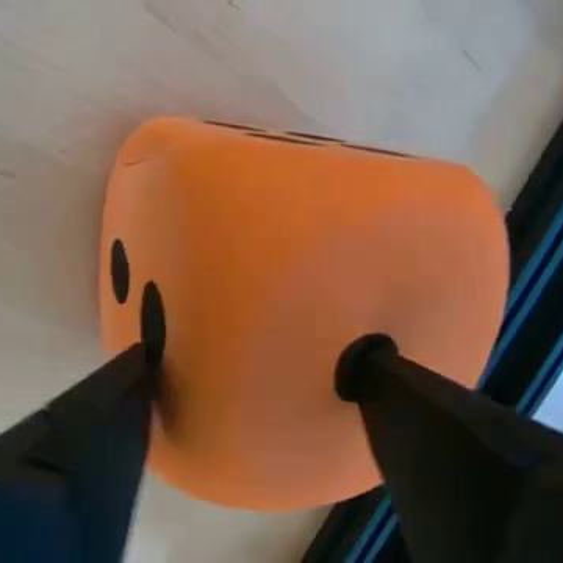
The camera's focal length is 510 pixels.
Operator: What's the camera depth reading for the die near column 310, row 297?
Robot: 8.9 cm
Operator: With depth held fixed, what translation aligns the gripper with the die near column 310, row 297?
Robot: Right 0.7 cm, up 2.1 cm
